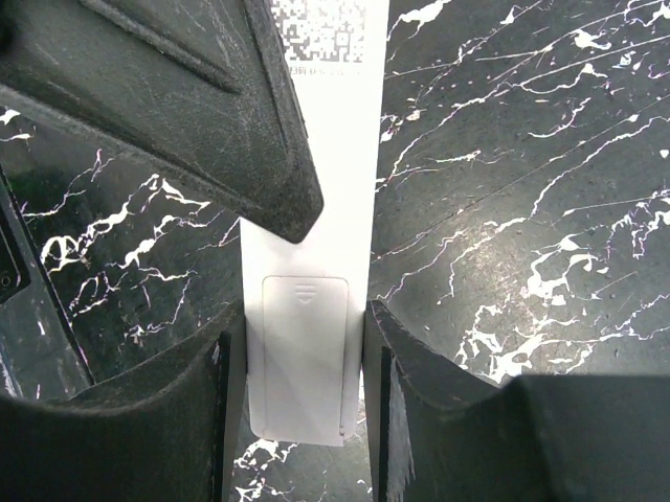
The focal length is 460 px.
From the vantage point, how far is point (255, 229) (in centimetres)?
12.5

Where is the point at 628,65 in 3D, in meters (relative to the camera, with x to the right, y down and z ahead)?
(0.174, -0.110, 0.270)

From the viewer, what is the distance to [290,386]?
13.8 centimetres

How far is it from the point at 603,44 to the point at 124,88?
0.29 m

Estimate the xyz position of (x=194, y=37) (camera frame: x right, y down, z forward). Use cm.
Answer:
(-2.9, -4.3, 9.2)

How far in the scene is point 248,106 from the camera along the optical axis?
3.89 inches

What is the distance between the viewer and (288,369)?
0.448ft

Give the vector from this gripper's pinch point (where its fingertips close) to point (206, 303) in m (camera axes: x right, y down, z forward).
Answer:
(-0.083, 0.019, 0.177)

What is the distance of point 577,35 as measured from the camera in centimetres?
27.7

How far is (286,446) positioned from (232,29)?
28.0cm

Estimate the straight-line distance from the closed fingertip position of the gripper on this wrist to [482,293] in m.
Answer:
0.17

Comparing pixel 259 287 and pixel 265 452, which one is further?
pixel 265 452

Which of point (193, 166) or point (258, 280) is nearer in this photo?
point (193, 166)

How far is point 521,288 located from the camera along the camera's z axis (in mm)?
277

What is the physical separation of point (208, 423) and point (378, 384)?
0.03 metres

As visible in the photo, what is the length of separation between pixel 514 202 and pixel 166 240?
9.57 inches

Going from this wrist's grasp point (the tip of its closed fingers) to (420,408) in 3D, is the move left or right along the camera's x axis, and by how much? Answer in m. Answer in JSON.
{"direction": "right", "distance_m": 0.020}

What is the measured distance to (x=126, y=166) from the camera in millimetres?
347

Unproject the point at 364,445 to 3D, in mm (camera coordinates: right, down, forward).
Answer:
(19, 127, 295)

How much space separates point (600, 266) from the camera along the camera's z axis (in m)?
0.27

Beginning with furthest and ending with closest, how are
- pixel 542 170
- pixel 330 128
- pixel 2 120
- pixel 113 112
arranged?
pixel 2 120, pixel 542 170, pixel 330 128, pixel 113 112

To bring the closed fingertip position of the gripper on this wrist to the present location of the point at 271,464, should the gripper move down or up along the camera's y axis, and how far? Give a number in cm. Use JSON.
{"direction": "down", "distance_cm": 12.8}

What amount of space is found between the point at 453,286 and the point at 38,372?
0.33 m

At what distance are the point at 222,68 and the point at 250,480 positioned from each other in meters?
0.30

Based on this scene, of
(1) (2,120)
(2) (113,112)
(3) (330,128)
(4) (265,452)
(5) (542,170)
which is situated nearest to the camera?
(2) (113,112)

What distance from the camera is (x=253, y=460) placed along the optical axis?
12.29 inches

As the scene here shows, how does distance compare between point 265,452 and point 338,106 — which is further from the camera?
point 265,452
